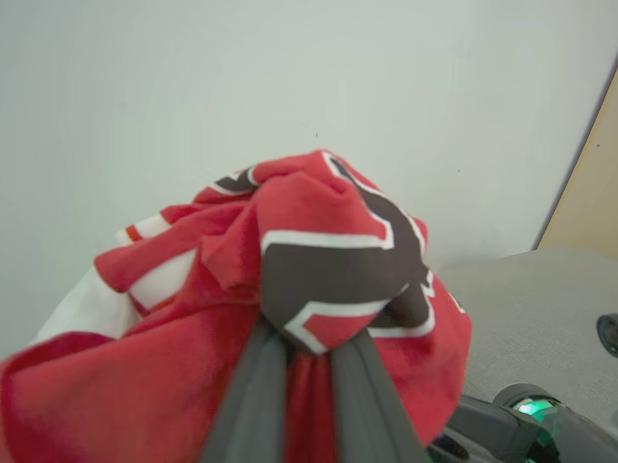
<question>Distance of the spot at pixel (564, 367) from camera < 70 cm?
(A) No
(B) Yes</question>
<answer>B</answer>
<question>Judging from the image, how far is the spot at pixel (147, 55) from the spot at pixel (81, 233)?
(A) 49.4 cm
(B) 28.3 cm</question>
<answer>B</answer>
<question>How far back from the lens is the spot at pixel (98, 164)?
(A) 44.3 cm
(B) 27.6 cm
(C) 71.1 cm</question>
<answer>A</answer>
<question>If I'm looking through this camera, how far away is the spot at pixel (81, 233)?
(A) 46.5 cm
(B) 69.3 cm
(C) 31.2 cm</question>
<answer>A</answer>
<question>Is it the spot at pixel (147, 55) or the spot at pixel (597, 76) that's closer to the camera?
(A) the spot at pixel (597, 76)
(B) the spot at pixel (147, 55)</question>
<answer>B</answer>
<question>Is the spot at pixel (481, 27) at a shallower depth than the spot at pixel (603, 245)?
(A) No
(B) Yes</question>
<answer>B</answer>
<question>Estimate the true distance between the spot at pixel (564, 367) and the spot at pixel (597, 76).
(A) 60.0 cm
(B) 92.8 cm
(C) 38.8 cm
(D) 143.6 cm</question>
<answer>D</answer>
